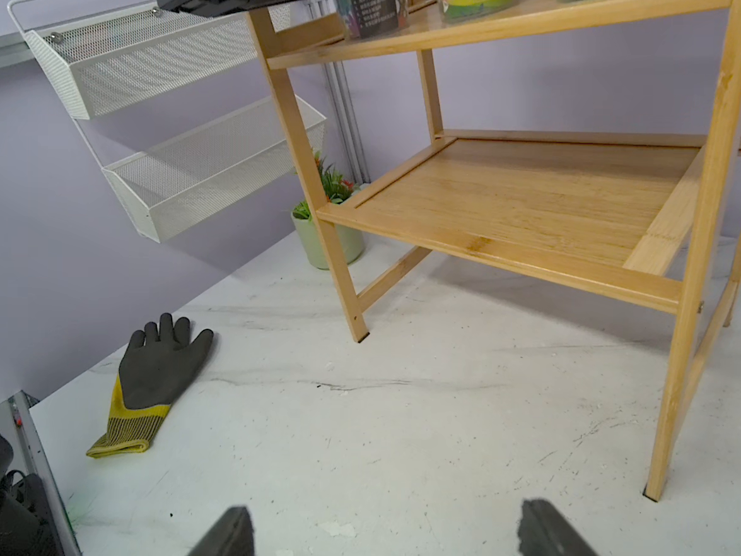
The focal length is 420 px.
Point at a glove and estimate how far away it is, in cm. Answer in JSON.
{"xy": [161, 361], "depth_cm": 58.5}
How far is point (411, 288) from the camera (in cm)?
61.3
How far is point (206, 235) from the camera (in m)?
0.787
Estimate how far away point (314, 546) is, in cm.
35.7
